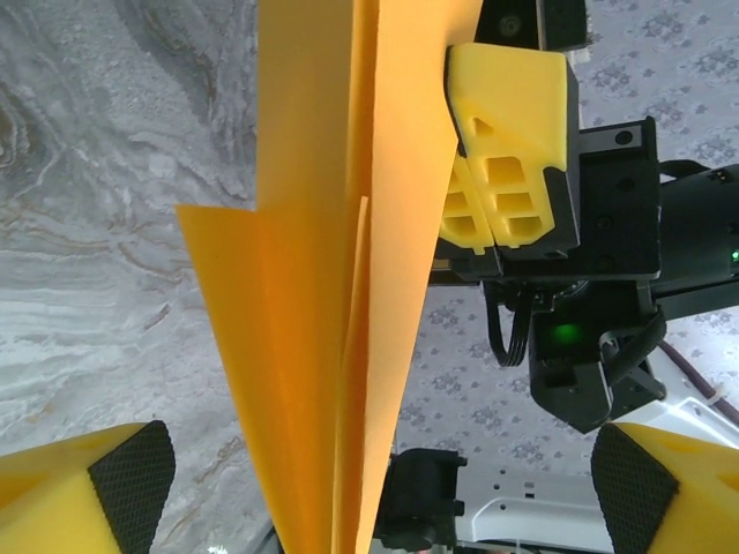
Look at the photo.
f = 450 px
### Estimate the real-world distance between point <203, 269> and point <566, 383>. (Unit: metres) No need to be exact. Number only.
0.23

### Need depth of point <610, 508> from the camera. (Unit: metres) No need to be exact. Number only.
0.09

### Depth estimate for point <319, 95>, please. (Unit: metres) No need to be exact. Number only.
0.08

### Looking at this photo, what's the depth of point <211, 264> (metres)? No need to be exact. Number only.
0.08

### How distant is point <375, 98> from point <319, 95> (metres)? No need to be exact. Number only.
0.01

### How far does point <184, 184> lie from the point of view of this shot (metres)? No need to be exact. Number only.
0.29

### Say which is nearer to the lens: point <203, 269> or point <566, 383>.
point <203, 269>

### How far off is point <375, 98> from whoever took this picture (metres)? No need to be exact. Number only.
0.08

